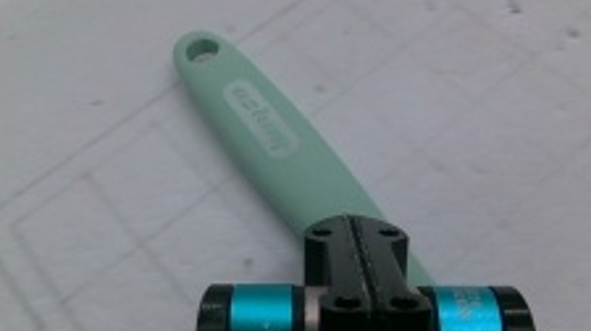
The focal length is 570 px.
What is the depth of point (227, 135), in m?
0.129
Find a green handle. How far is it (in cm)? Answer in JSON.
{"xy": [303, 179], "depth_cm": 10.8}
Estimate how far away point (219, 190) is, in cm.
12.7
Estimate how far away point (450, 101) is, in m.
0.133
